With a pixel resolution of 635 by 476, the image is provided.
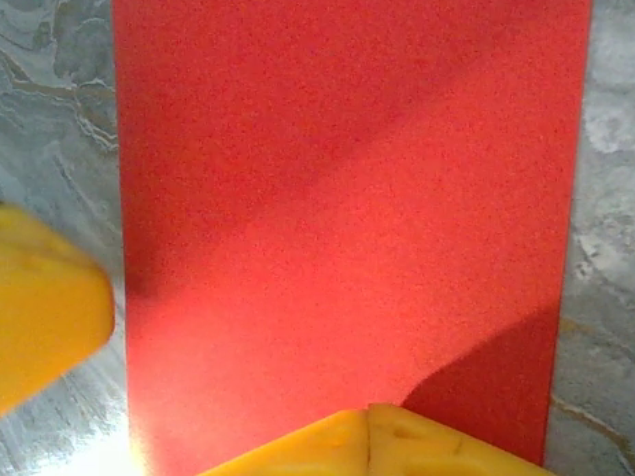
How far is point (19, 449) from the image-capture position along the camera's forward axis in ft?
0.635

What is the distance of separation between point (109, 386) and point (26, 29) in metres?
0.100

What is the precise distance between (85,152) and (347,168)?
8.2 centimetres

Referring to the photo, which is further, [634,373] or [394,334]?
[394,334]

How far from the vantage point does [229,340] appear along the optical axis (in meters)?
0.117

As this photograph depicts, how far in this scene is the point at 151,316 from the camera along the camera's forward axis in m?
0.133

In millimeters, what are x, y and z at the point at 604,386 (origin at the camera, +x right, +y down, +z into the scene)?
(39, 20, 70)

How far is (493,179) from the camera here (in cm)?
7.5

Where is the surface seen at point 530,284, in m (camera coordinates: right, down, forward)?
(0.030, 0.007, 0.074)

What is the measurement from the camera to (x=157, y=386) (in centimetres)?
13.6

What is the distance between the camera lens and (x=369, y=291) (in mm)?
92

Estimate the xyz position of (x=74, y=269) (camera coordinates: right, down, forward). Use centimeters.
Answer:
(-4.7, 0.6, 10.9)

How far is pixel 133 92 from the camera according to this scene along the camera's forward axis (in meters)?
0.125

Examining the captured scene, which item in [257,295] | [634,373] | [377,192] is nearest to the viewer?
[634,373]

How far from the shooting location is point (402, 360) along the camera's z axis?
90 mm

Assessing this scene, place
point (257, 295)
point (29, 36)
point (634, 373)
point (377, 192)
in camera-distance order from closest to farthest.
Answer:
point (634, 373)
point (377, 192)
point (257, 295)
point (29, 36)

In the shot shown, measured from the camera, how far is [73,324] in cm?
10.7

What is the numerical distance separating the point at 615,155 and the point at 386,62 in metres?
0.037

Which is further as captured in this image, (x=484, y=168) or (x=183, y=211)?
(x=183, y=211)

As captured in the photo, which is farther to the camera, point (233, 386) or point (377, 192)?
point (233, 386)

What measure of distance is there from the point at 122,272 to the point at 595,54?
116 millimetres

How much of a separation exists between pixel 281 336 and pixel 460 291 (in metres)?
0.040

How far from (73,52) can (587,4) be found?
12.2 cm
